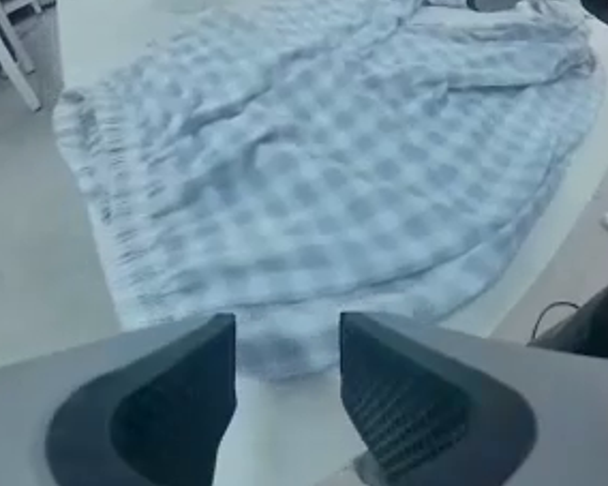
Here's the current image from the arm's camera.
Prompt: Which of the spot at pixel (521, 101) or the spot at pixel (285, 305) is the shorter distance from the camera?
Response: The spot at pixel (285, 305).

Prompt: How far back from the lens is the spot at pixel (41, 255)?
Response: 952 mm.

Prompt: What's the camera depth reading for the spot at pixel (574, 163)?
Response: 201 mm.

